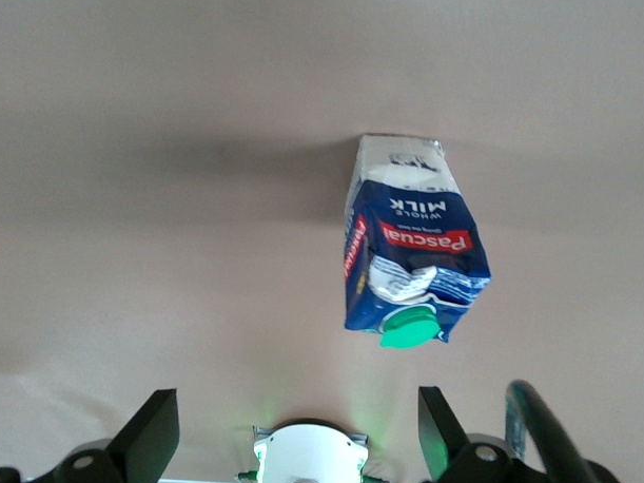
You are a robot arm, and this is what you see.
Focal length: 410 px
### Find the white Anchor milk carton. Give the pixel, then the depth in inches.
White Anchor milk carton not visible

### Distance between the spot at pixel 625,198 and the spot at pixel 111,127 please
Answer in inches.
19.6 in

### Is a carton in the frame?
Yep

